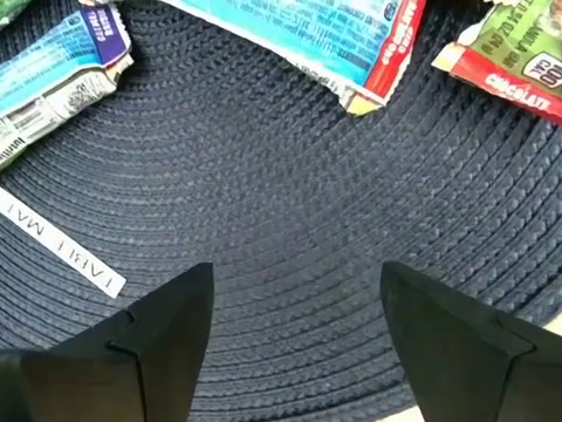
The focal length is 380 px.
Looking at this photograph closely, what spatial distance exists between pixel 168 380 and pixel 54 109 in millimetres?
130

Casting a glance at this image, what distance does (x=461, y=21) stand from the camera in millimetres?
128

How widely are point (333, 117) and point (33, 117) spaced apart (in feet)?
0.397

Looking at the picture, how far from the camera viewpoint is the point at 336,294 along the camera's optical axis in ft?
0.423

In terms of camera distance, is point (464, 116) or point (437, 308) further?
point (464, 116)

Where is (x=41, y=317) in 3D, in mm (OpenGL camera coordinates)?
(-101, -45, -154)

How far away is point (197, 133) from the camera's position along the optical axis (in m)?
0.145

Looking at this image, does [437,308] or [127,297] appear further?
[127,297]

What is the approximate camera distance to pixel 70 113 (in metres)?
0.152

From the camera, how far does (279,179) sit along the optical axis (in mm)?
137

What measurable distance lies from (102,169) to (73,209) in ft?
0.070

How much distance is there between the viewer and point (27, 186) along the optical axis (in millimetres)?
161

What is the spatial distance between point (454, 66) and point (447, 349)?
92 mm

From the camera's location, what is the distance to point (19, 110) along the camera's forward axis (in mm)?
148

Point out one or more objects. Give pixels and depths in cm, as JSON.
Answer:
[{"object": "dark woven mat", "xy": [274, 211], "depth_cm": 13.6}, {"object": "green-wrapped granola bar", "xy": [526, 53], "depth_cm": 12.0}, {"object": "granola bars", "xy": [338, 34], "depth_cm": 12.4}, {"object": "white tag", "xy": [52, 239], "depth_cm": 15.5}]

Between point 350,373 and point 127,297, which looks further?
point 127,297

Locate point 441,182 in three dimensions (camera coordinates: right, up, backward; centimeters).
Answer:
(5.2, 0.9, -12.5)

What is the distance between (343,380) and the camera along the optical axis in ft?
0.414
